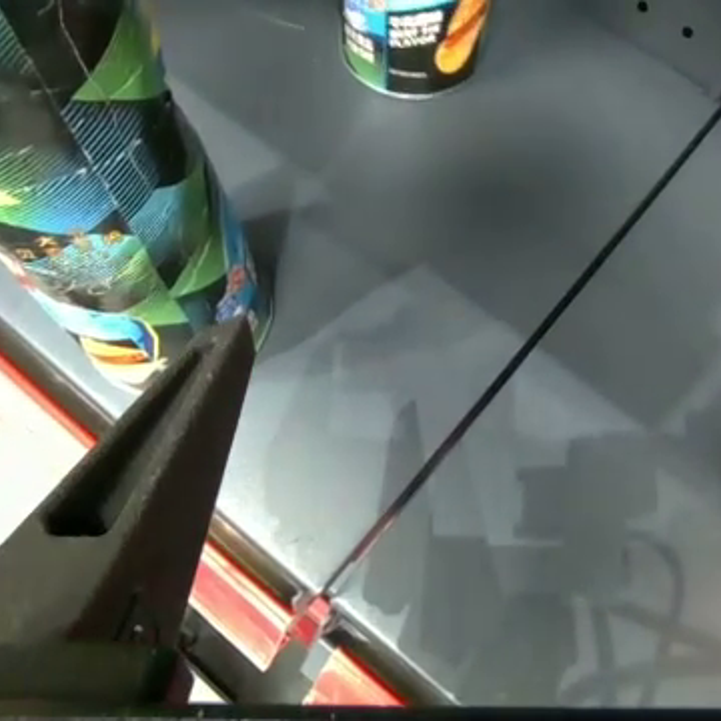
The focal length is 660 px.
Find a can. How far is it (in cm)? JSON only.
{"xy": [409, 39], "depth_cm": 26.2}
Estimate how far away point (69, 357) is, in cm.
23.4
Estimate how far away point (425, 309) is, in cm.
25.4
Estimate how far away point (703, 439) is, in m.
0.24
